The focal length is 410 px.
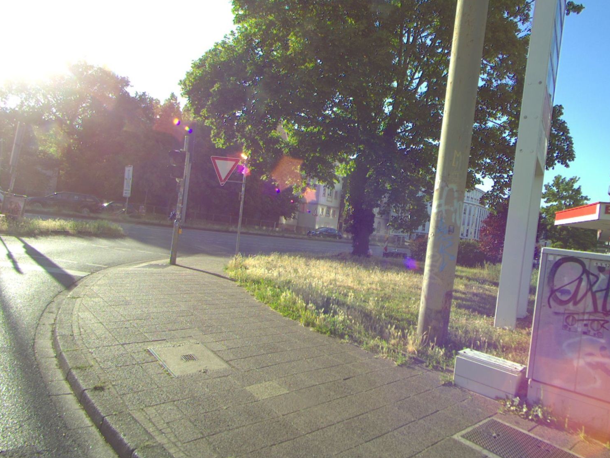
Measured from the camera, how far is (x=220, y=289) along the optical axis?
774 cm

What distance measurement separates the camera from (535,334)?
5526 millimetres

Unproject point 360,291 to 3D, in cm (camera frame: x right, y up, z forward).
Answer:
(111, -119, 790)

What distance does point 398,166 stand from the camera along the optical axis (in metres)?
12.0

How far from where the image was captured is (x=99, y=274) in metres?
8.42

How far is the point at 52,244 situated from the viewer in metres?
13.1

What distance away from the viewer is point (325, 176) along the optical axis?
47.5 feet

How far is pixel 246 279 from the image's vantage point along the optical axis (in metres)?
8.75

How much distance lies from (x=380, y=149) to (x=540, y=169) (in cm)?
541

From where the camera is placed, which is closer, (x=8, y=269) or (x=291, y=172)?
(x=8, y=269)

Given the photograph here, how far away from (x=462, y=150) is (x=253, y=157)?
12412 millimetres

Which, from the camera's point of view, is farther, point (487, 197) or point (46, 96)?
point (46, 96)

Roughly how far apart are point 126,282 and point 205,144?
42560 mm

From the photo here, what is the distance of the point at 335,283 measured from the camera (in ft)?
28.1

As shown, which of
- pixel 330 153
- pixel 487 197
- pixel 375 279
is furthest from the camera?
pixel 487 197

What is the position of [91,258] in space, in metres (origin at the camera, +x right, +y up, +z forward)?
(-5.63, -0.75, 11.34)

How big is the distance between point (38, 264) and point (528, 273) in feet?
32.9

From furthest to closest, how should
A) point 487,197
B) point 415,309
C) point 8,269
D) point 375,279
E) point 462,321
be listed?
point 487,197
point 375,279
point 8,269
point 415,309
point 462,321

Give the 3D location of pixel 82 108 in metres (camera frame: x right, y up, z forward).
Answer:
(-30.21, 15.87, 58.83)

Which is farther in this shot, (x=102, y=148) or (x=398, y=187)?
(x=102, y=148)

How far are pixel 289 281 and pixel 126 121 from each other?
5212cm

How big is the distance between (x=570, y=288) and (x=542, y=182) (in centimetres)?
474

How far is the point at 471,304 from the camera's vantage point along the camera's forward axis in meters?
7.88
